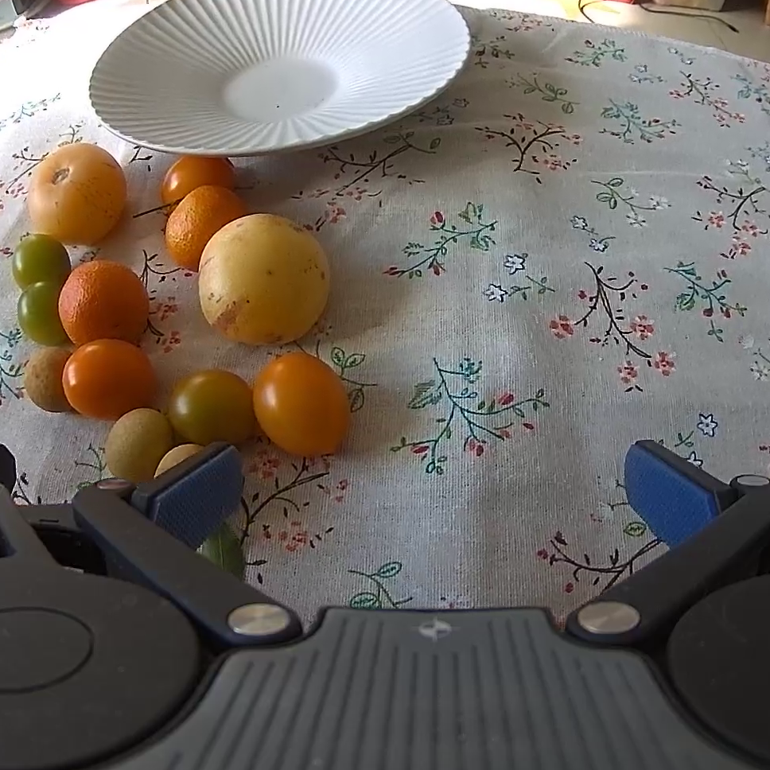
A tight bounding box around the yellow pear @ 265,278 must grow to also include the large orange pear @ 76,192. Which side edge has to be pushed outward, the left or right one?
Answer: left
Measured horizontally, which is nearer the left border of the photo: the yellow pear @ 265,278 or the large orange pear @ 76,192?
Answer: the large orange pear
